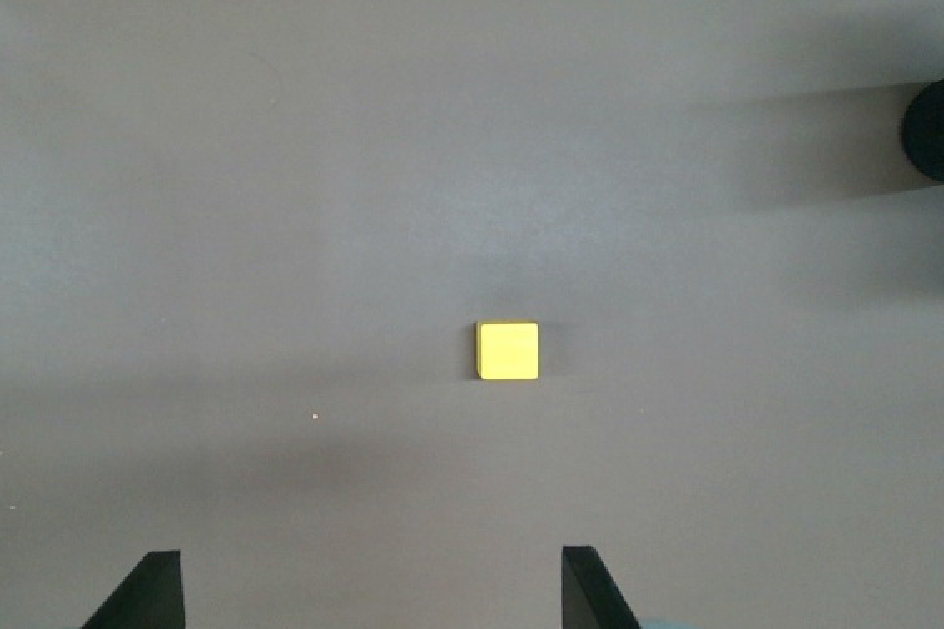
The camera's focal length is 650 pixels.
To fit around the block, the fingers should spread five centimetres.
